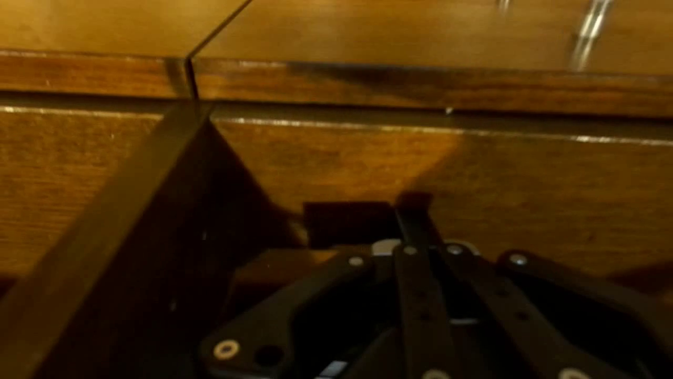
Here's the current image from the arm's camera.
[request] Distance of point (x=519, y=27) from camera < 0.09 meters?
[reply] No.
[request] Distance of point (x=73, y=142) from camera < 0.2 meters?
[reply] Yes.
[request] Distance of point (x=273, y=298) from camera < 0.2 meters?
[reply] Yes.
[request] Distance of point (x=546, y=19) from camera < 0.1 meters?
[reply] No.
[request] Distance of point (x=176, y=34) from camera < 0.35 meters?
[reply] Yes.
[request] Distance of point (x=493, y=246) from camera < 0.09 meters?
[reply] No.
